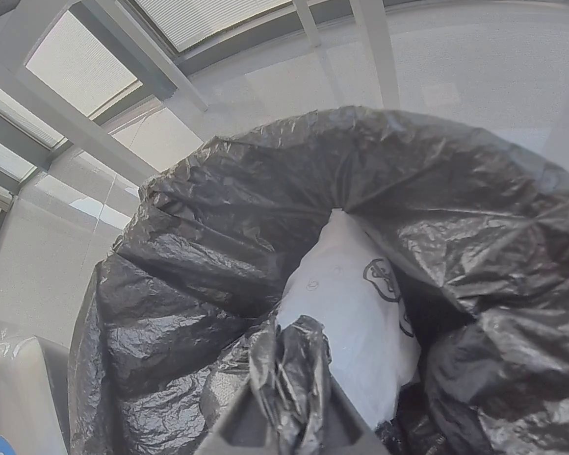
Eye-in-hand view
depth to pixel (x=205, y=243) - 12 cm
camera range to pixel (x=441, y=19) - 39 cm
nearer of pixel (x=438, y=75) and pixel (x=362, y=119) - pixel (x=362, y=119)
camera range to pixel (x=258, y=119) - 50 cm
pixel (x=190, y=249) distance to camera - 12 cm
